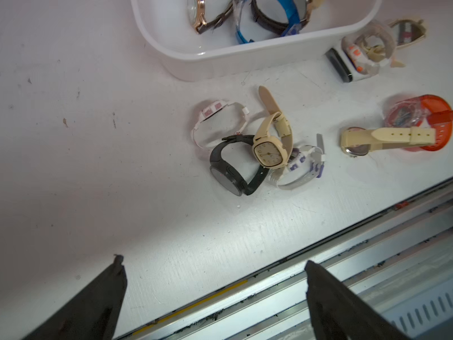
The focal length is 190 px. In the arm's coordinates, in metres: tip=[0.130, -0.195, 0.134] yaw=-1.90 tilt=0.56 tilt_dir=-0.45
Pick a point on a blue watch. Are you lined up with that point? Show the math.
Blue watch: at (292, 11)
Where the gripper would land: (204, 223)
Error right in the image ≈ 0.102 m
Error up in the image ≈ 0.229 m
Image right, in the arm's axes = (cos(yaw), sin(yaw)) = (cos(-1.90), sin(-1.90)) = (-0.323, -0.946)
Image up, in the arm's axes = (-sin(yaw), cos(yaw)) = (0.946, -0.323)
Move = error right × image right + error up × image up = 0.102 × (-0.323, -0.946) + 0.229 × (0.946, -0.323) = (0.184, -0.170) m
New position = tip + move = (0.130, -0.195) + (0.184, -0.170) = (0.314, -0.365) m
Distance to move = √(0.184² + (-0.170)²) = 0.251 m
Lined up (within 0.02 m)? 0.251 ≥ 0.02, so no
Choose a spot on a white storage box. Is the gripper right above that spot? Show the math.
White storage box: at (209, 54)
Where the gripper would land: (204, 223)
Error right in the image ≈ 0.003 m
Error up in the image ≈ 0.152 m
Image right, in the arm's axes = (cos(yaw), sin(yaw)) = (cos(-1.90), sin(-1.90)) = (-0.323, -0.946)
Image up, in the arm's axes = (-sin(yaw), cos(yaw)) = (0.946, -0.323)
Move = error right × image right + error up × image up = 0.003 × (-0.323, -0.946) + 0.152 × (0.946, -0.323) = (0.143, -0.052) m
New position = tip + move = (0.130, -0.195) + (0.143, -0.052) = (0.273, -0.247) m
Distance to move = √(0.143² + (-0.052)²) = 0.152 m
Lined up (within 0.02 m)? 0.152 ≥ 0.02, so no
